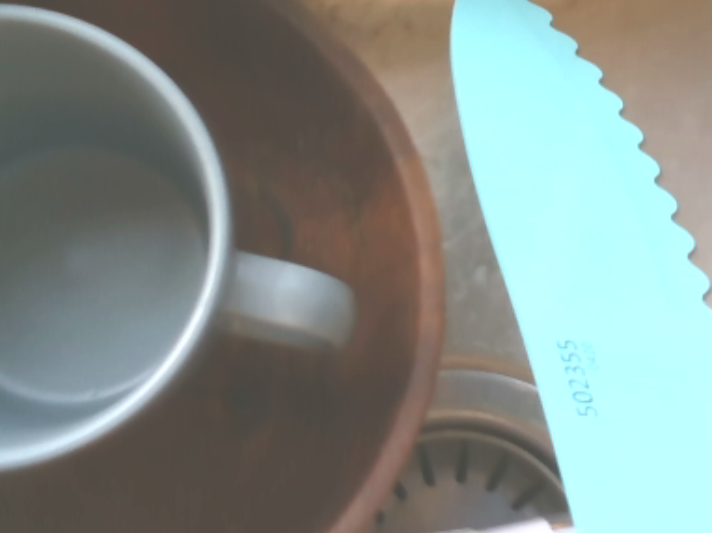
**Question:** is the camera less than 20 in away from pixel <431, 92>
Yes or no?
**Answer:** yes

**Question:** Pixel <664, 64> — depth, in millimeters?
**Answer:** I'd say 316 mm.

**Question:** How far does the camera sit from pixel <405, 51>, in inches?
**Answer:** The camera is 12.6 in from pixel <405, 51>.

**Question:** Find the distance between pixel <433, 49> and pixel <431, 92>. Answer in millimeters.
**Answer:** About 13 mm apart.

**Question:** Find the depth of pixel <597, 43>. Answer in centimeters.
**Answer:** The depth is 31.8 cm.

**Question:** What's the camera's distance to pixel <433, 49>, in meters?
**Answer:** Pixel <433, 49> sits about 0.321 m away.

